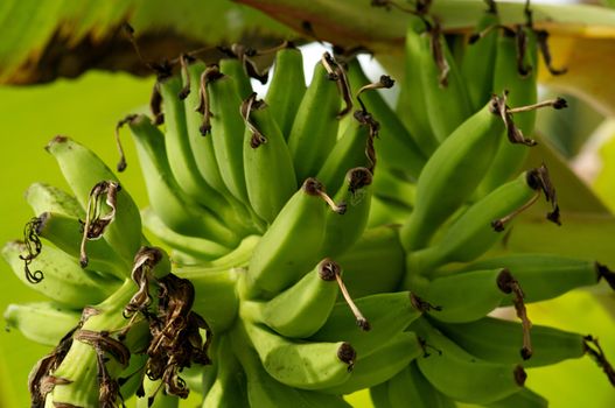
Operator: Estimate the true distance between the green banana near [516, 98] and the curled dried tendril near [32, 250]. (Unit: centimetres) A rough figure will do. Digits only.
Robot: 41
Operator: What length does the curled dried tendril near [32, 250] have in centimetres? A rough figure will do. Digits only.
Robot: 5
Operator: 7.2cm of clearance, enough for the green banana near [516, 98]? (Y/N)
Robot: Y
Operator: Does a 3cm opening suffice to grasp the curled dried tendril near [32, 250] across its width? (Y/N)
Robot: Y
